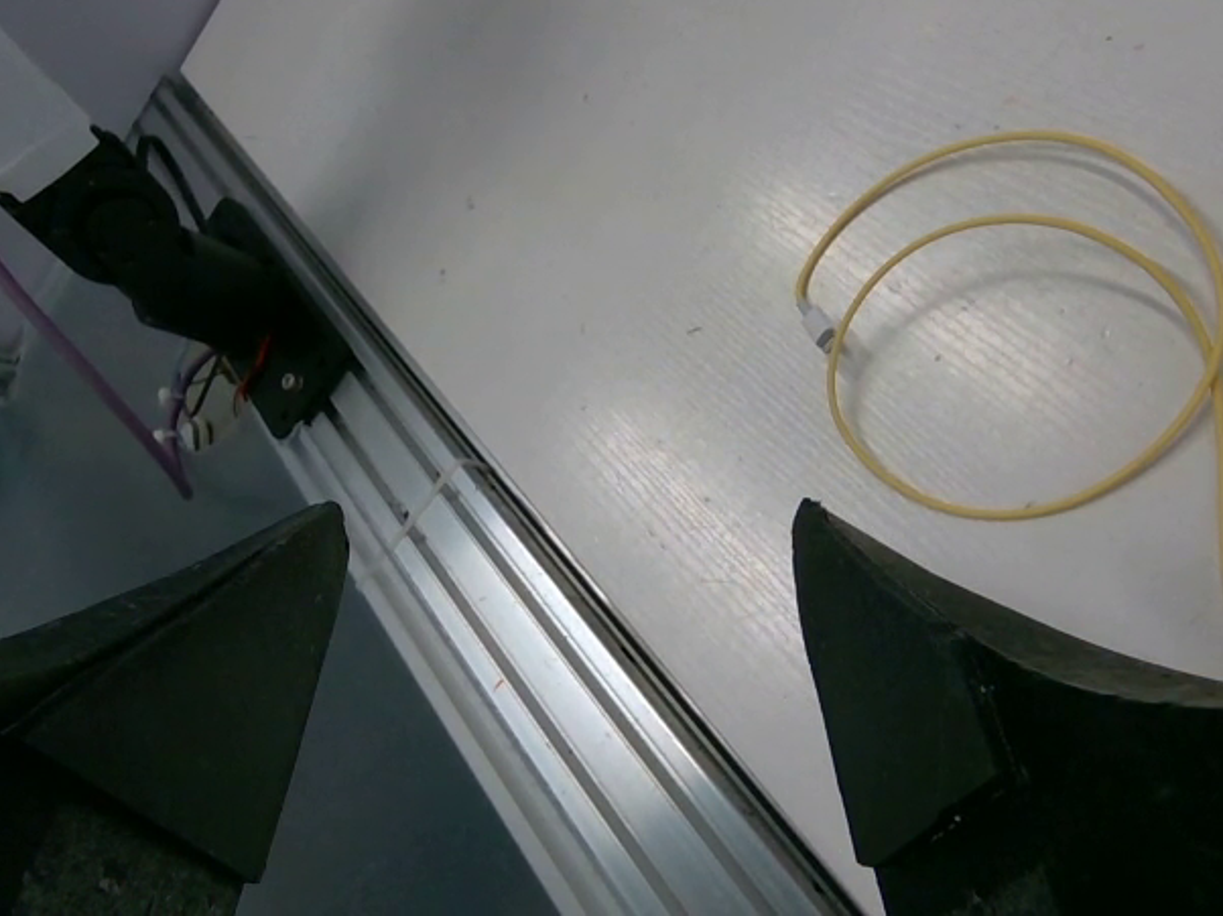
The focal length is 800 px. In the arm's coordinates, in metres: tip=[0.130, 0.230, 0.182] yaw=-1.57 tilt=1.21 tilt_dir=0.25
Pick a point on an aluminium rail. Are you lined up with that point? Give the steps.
Aluminium rail: at (476, 592)
Going straight down, the gripper lands at: (848, 580)
Error right in the image ~ -0.172 m
Error up in the image ~ 0.001 m
Image right, in the arm's axes = (cos(yaw), sin(yaw)) = (cos(-1.57), sin(-1.57)) = (0.001, -1.000)
Image up, in the arm's axes = (-sin(yaw), cos(yaw)) = (1.000, 0.001)
Move = error right * image right + error up * image up = -0.172 * (0.001, -1.000) + 0.001 * (1.000, 0.001) = (0.001, 0.172) m
Goal = tip + move = (0.130, 0.230) + (0.001, 0.172) = (0.131, 0.402) m
Length of the move = sqrt(0.001**2 + 0.172**2) = 0.172 m
Lined up (within 0.02 m)? 0.172 >= 0.02, so no
